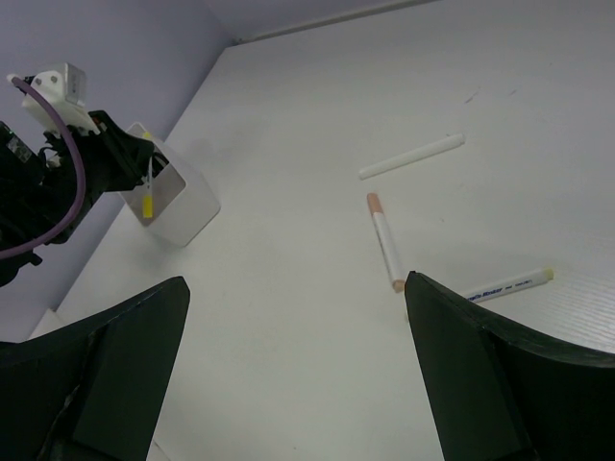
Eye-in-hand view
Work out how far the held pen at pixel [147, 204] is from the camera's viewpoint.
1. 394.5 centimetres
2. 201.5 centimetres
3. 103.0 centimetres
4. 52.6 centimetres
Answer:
4.
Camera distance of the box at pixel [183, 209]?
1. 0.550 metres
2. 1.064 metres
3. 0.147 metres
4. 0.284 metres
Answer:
1.
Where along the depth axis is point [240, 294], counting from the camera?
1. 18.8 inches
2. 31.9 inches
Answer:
1.
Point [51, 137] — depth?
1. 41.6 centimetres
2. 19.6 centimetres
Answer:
1.
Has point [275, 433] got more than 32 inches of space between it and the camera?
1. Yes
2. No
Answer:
2.
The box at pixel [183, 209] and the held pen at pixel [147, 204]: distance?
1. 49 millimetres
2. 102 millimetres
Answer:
1.
